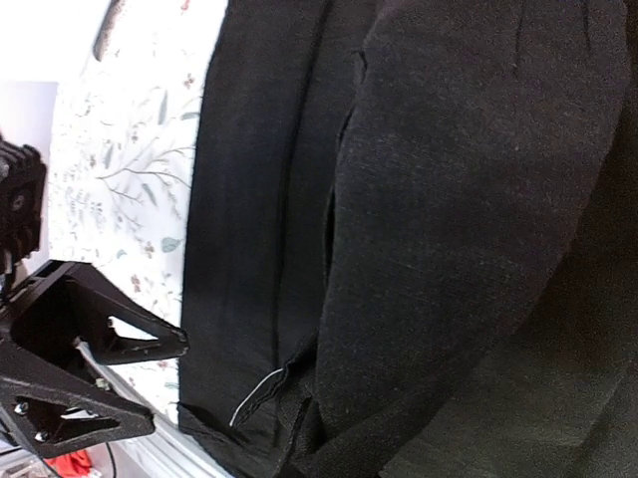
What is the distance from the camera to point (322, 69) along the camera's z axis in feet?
0.52

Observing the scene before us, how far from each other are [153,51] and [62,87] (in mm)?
323

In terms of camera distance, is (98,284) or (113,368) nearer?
(98,284)

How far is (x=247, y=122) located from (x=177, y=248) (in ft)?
0.36

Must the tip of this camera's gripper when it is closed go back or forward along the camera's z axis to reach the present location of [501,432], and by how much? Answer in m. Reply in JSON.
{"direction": "forward", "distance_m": 0.026}

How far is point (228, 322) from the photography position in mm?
206

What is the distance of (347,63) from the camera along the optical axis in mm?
149

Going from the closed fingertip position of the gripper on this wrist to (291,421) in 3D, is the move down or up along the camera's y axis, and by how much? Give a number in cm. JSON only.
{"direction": "down", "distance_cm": 6.0}

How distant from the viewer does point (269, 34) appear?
174mm

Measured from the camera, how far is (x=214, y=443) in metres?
0.23

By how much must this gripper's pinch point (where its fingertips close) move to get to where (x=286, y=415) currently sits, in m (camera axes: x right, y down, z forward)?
(-0.022, 0.057, 0.094)

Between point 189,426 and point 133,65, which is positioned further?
point 133,65

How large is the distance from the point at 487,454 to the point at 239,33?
274 millimetres

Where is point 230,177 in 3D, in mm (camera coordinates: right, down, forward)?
(-54, -35, 196)

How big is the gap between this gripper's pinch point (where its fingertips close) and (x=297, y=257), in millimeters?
91

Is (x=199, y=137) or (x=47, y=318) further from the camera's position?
(x=199, y=137)

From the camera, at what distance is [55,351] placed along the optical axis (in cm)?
14.1

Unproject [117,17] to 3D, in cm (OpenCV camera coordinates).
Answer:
(-24.2, -26.2, 29.5)

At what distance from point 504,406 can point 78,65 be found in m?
0.49

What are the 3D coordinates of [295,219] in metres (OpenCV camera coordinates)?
(-0.013, -0.009, 0.172)

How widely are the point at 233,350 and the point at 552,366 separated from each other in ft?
0.59

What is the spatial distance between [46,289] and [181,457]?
0.25 meters

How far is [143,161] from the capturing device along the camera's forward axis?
25.7 centimetres

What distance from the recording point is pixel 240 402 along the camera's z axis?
0.21 meters

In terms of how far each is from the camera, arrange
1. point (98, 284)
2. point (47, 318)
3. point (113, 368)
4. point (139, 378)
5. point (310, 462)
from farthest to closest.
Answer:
point (113, 368) > point (139, 378) > point (98, 284) > point (47, 318) > point (310, 462)

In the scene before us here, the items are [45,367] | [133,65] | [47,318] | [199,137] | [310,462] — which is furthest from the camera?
[133,65]

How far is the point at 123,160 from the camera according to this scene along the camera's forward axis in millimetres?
279
